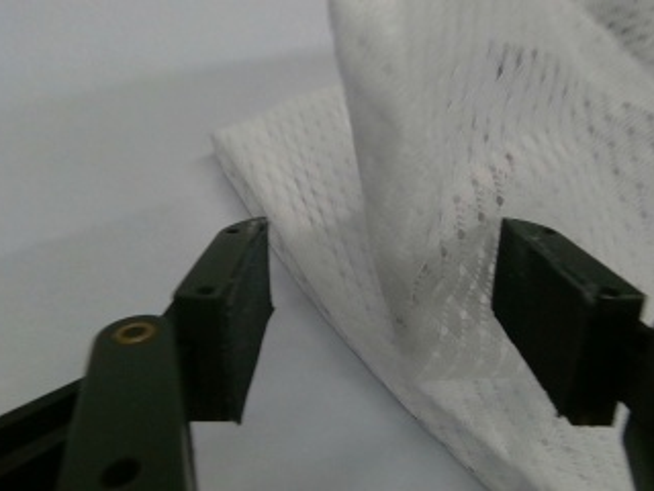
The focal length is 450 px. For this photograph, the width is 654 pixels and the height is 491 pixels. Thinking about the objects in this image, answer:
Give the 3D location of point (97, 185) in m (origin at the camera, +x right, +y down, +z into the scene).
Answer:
(-0.080, -0.021, 0.156)

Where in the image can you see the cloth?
[436,205]

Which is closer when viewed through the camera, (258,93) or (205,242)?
(205,242)

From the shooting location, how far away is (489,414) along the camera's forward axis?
0.499 ft

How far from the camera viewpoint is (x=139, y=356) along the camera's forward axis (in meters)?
0.067

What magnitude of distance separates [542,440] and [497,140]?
0.109 meters

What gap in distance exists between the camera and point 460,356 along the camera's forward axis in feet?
0.477

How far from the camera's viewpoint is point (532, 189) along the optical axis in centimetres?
16.6

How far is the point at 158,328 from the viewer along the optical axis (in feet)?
0.241

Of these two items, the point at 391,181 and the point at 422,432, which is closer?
the point at 391,181

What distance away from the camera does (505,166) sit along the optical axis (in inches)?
6.30

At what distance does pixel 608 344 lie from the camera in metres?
0.073

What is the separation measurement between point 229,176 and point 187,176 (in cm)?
1.6

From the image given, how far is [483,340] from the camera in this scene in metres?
0.143

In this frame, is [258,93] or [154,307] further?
[258,93]

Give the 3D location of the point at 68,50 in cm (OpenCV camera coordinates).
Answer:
(-10.1, -7.6, 17.5)

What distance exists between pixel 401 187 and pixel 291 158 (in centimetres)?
7.5

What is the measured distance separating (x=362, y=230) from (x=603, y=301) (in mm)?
111
